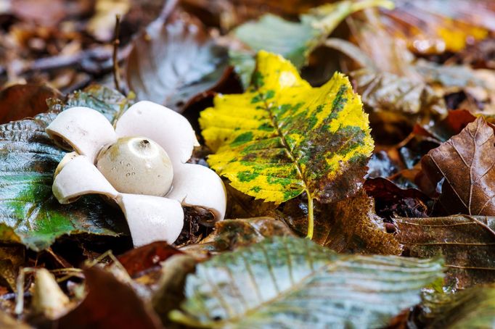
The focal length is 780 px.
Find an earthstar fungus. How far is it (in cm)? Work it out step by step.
Position in the image: (136, 167)
Edges: (48, 126), (225, 209)
Size in pixels = sqrt((225 - 48)**2 + (209 - 126)**2) = 195 px
Real size ~ 5.1 cm
Depth = focal length * real size / size in pixels = 780 * 5.1 / 195 = 20.4 cm
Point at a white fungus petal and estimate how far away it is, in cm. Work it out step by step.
Position in the image: (160, 129)
Edges: (124, 112), (198, 145)
Size in pixels = sqrt((198 - 124)**2 + (145 - 112)**2) = 81 px
Real size ~ 2.3 cm
Depth = focal length * real size / size in pixels = 780 * 2.3 / 81 = 22.1 cm
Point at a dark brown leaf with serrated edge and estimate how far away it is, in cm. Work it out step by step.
Position in the image: (345, 225)
Edges: (284, 209), (400, 246)
Size in pixels = sqrt((400 - 284)**2 + (246 - 209)**2) = 122 px
Real size ~ 3.3 cm
Depth = focal length * real size / size in pixels = 780 * 3.3 / 122 = 21.1 cm
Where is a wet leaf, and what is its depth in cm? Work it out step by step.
Position in the image: (289, 135)
Edges: (199, 121), (372, 148)
Size in pixels = sqrt((372 - 199)**2 + (148 - 121)**2) = 175 px
Real size ~ 5.0 cm
Depth = focal length * real size / size in pixels = 780 * 5.0 / 175 = 22.3 cm
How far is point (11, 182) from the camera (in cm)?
20.3
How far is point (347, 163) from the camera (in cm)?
20.9
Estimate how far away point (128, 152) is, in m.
0.20
